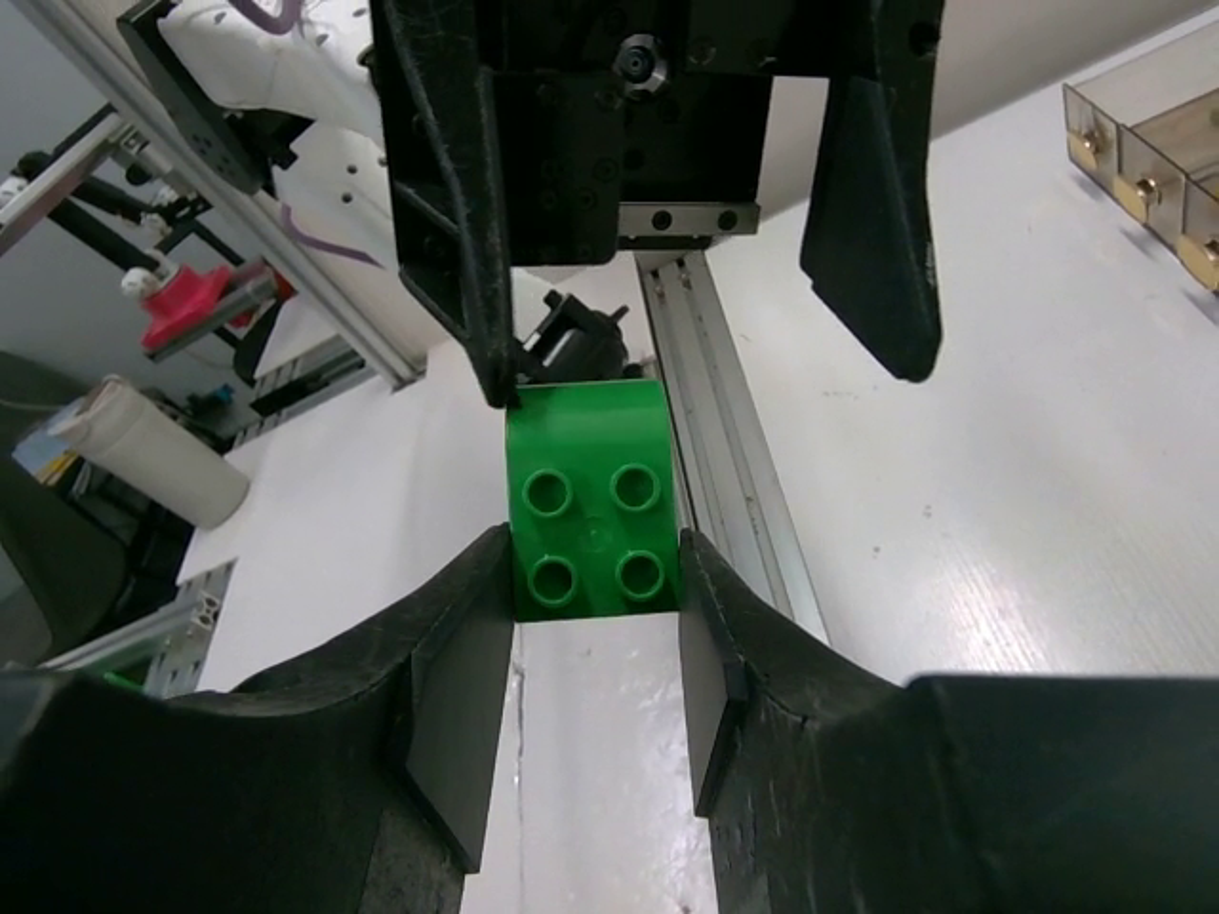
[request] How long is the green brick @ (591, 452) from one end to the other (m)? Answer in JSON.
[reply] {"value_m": 0.045}
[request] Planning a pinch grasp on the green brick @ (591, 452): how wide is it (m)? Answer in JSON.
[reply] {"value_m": 0.030}
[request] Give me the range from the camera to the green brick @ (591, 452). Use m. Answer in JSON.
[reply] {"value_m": 0.140}
